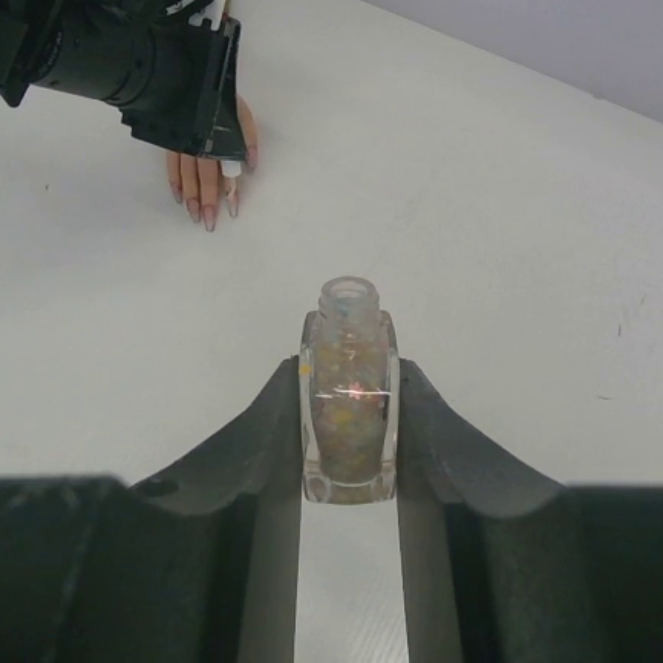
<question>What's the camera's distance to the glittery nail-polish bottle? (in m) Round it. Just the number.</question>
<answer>0.12</answer>
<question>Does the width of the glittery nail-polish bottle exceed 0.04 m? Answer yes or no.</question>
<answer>No</answer>
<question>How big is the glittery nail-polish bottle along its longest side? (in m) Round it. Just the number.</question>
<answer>0.05</answer>
